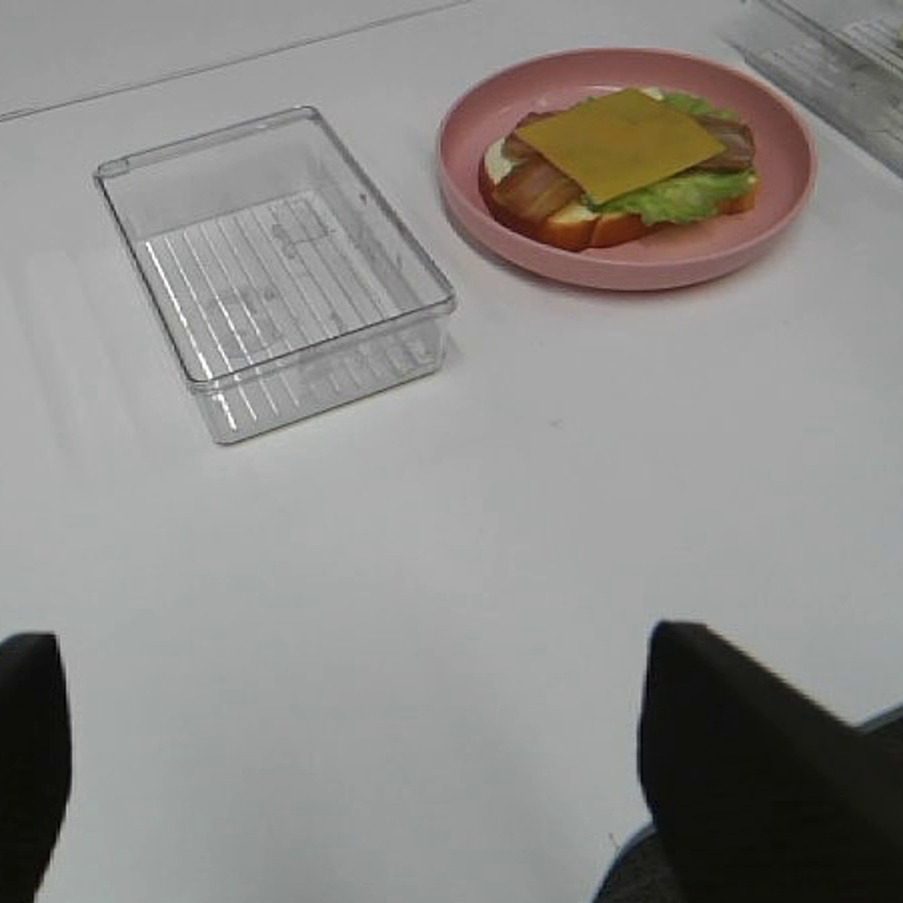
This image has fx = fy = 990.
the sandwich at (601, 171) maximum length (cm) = 15.4
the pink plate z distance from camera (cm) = 53.6
